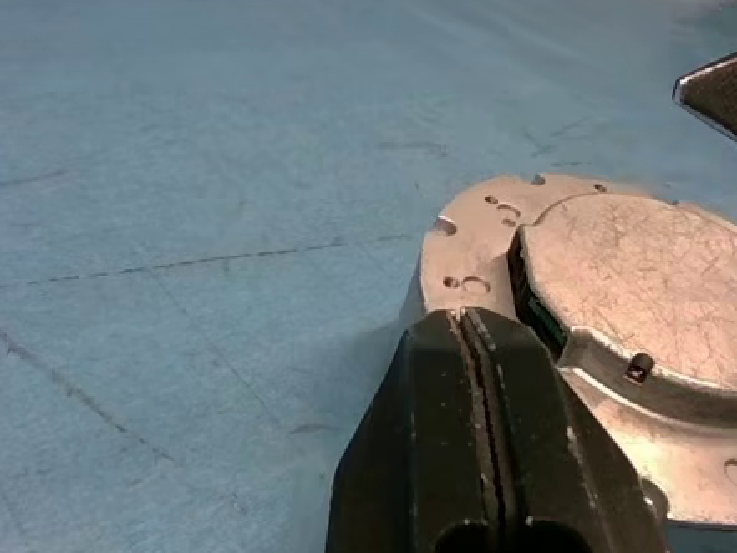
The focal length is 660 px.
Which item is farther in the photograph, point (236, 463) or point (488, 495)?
point (236, 463)

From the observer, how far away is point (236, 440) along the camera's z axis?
124 millimetres

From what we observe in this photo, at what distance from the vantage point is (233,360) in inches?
5.53

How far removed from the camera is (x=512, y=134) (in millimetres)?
273

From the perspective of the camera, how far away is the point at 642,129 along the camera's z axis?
12.37 inches

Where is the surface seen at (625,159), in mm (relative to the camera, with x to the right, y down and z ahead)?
(111, -50, 279)

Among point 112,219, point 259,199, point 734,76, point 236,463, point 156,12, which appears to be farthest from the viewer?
point 156,12

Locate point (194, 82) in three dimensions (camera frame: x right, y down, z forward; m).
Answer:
(-0.064, -0.072, 0.246)

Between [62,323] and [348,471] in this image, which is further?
[62,323]

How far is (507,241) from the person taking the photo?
0.443 feet

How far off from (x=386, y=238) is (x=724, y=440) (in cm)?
10.8

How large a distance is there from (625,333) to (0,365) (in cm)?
11.5

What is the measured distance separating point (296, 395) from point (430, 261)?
3.9 cm

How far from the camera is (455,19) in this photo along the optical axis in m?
0.397

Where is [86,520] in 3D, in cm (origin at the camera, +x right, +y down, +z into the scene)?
(-4.5, 3.9, 10.7)

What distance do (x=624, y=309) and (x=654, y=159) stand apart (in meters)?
0.200

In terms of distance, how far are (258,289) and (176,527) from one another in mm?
64

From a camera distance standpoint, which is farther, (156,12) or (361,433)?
(156,12)

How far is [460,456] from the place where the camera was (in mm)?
65

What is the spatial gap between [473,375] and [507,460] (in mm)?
16

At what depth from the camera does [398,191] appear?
0.699 feet

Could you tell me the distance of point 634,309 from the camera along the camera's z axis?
11.4 cm

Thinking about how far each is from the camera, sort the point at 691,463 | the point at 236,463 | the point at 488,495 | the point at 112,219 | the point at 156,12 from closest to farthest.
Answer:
the point at 488,495 → the point at 691,463 → the point at 236,463 → the point at 112,219 → the point at 156,12
